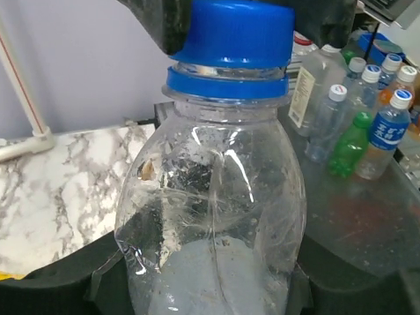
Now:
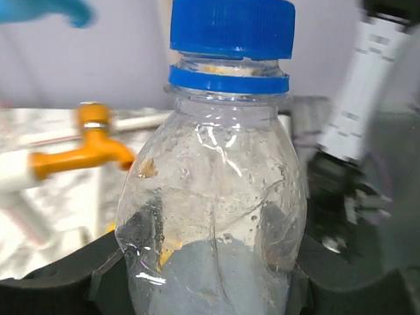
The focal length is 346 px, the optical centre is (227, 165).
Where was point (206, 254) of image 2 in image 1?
moved
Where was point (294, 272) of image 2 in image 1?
on the gripper
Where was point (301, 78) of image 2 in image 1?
[159, 86]
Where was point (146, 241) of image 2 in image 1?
moved
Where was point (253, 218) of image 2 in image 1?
moved
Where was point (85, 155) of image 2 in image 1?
out of view
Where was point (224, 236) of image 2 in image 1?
moved
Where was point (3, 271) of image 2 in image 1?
out of view
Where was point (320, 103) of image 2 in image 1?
hidden
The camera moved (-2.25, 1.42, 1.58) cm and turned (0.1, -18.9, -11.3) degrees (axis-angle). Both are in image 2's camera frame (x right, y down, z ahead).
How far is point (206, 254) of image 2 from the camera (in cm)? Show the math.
Match in image 1: it moved, so can't triangulate
Estimated depth ≈ 8.0 cm
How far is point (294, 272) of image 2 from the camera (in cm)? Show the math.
Match in image 1: it moves with the camera, so can't triangulate
Estimated depth ≈ 8.1 cm
